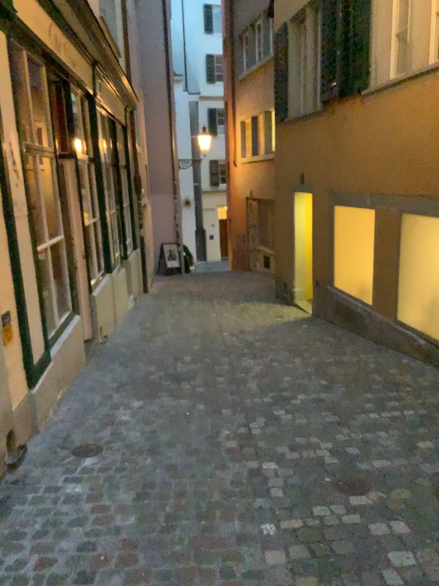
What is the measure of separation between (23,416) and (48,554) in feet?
3.56

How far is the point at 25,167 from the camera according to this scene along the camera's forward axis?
384cm

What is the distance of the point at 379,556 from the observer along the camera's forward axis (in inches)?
77.1

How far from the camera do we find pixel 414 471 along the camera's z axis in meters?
2.63

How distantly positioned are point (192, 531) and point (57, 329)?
2456 mm

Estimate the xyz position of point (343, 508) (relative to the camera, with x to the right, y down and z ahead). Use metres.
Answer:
(0.59, 1.05, 2.32)

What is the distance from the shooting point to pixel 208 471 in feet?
8.88

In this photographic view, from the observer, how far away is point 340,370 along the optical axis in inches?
174

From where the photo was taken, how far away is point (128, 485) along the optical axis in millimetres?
2551

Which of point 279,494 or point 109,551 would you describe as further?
point 279,494

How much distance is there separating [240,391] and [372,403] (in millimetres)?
1047

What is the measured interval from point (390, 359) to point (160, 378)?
2.17 meters

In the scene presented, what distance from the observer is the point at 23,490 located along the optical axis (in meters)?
2.51

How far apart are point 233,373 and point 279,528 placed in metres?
2.34

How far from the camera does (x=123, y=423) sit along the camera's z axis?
3350 mm

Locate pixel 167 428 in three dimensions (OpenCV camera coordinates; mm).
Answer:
(-347, 951, 3281)

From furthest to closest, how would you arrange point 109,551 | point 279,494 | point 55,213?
1. point 55,213
2. point 279,494
3. point 109,551

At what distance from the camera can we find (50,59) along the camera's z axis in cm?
439

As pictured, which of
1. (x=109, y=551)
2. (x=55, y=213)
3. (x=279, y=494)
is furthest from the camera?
(x=55, y=213)

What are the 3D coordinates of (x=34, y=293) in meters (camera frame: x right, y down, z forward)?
(-1.22, 0.04, 3.24)

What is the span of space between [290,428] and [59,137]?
133 inches

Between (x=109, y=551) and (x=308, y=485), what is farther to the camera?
(x=308, y=485)
